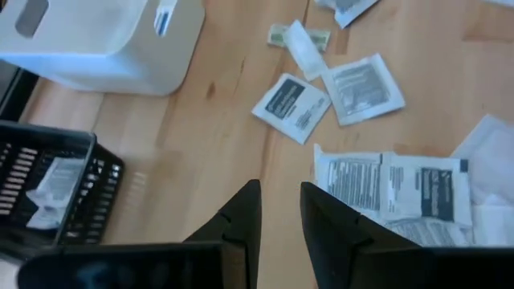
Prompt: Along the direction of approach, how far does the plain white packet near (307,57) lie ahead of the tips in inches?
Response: 6.3 inches.

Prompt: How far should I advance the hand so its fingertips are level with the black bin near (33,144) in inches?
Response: 6.9 inches.

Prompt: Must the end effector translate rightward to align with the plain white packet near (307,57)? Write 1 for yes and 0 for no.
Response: 1

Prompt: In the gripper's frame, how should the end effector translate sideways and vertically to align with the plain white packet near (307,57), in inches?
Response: Right by 1.4 inches and up by 2.0 inches.

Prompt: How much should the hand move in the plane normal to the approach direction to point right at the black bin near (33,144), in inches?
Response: Left by 10.4 inches and down by 1.6 inches.

